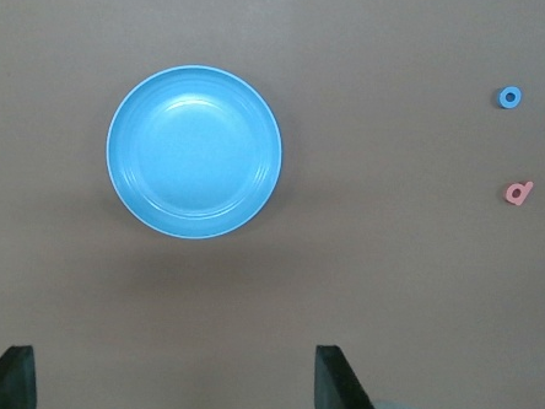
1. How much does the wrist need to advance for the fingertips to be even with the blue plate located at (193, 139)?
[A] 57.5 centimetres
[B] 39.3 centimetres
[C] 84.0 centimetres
B
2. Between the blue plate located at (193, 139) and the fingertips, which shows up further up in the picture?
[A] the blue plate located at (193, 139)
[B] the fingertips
A
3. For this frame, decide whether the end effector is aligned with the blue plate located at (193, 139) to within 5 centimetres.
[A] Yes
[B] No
B
